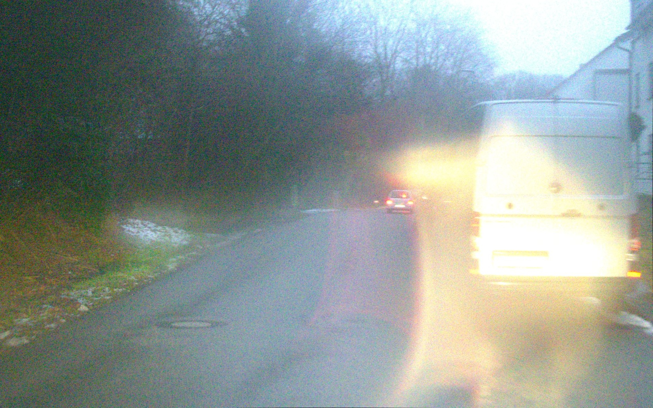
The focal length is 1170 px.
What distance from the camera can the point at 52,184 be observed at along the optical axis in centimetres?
2099

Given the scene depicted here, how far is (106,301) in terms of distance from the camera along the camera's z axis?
14.9 meters

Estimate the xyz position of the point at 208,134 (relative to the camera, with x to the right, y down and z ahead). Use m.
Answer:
(-3.72, -2.07, 37.37)

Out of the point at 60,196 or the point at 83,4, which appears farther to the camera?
the point at 60,196

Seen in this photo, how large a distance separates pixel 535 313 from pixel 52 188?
1035 centimetres

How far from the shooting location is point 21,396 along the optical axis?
27.7 ft

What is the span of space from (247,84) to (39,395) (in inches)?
1106

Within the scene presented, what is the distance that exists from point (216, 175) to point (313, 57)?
7.31m

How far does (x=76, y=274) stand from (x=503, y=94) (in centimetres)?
887

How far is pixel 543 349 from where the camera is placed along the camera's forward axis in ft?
41.9

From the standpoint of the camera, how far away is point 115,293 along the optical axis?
1579 cm

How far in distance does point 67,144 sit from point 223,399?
1237 cm

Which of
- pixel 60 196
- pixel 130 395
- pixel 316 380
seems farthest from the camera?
pixel 60 196

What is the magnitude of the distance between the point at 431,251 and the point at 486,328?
1042 mm

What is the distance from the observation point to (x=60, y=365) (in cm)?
981

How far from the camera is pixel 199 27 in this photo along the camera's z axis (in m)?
21.0

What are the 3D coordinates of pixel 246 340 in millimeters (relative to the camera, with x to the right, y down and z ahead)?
(-773, 1389, 11595)

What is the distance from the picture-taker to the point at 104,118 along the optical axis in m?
20.8

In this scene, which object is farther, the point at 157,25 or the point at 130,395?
the point at 157,25

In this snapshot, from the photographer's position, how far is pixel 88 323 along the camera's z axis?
41.1 ft

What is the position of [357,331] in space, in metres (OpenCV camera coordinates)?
(0.36, 1.39, 12.39)

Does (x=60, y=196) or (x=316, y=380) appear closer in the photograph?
(x=316, y=380)

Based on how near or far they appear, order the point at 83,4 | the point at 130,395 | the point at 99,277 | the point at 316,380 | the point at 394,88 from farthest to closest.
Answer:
the point at 394,88, the point at 99,277, the point at 83,4, the point at 316,380, the point at 130,395
